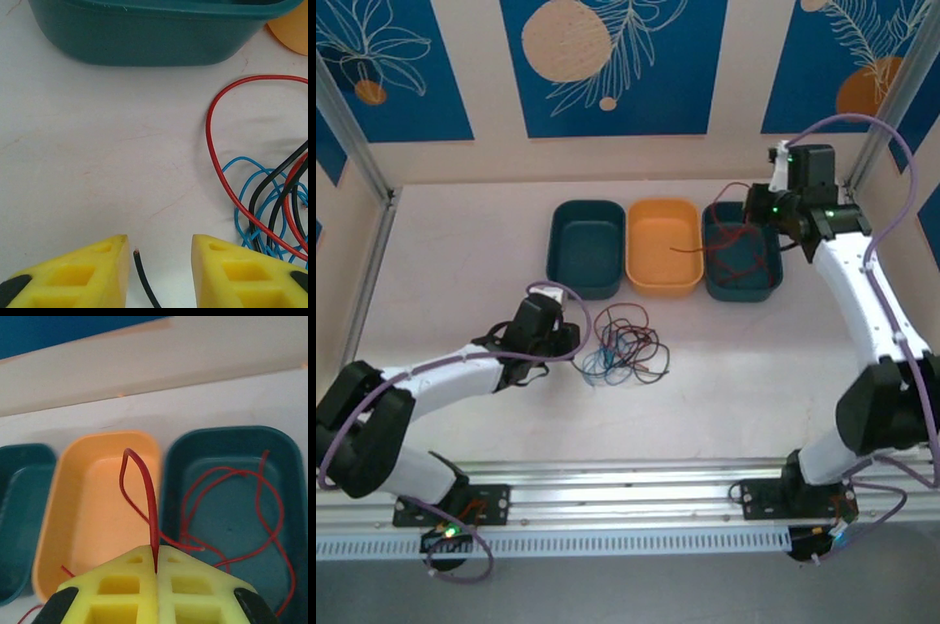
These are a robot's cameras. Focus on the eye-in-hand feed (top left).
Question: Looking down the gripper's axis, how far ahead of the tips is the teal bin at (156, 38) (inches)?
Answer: 2.8in

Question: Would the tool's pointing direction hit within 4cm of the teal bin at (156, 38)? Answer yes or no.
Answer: no

